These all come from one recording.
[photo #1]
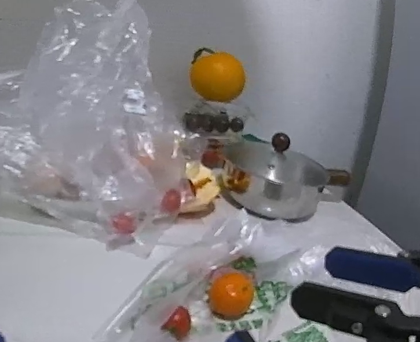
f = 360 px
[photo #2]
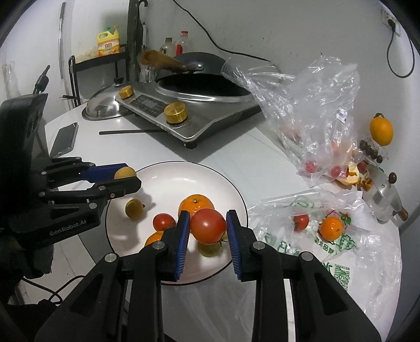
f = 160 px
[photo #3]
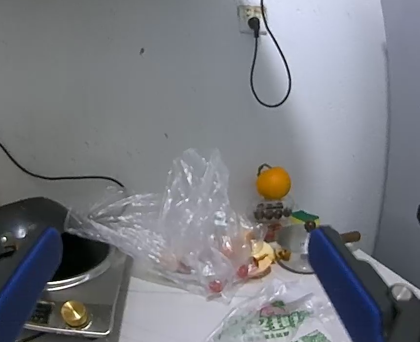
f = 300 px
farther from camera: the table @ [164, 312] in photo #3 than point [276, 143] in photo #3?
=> no
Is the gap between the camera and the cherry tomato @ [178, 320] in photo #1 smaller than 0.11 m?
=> no
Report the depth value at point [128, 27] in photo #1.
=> about 0.380 m
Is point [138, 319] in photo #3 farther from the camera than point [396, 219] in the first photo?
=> no
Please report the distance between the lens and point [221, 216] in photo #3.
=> about 0.625 m
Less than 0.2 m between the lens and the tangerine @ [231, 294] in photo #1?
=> no
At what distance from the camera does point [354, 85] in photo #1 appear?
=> about 0.916 m
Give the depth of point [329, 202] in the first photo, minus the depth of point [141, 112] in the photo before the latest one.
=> 0.295 m
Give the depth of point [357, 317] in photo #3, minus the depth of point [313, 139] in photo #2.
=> -0.205 m
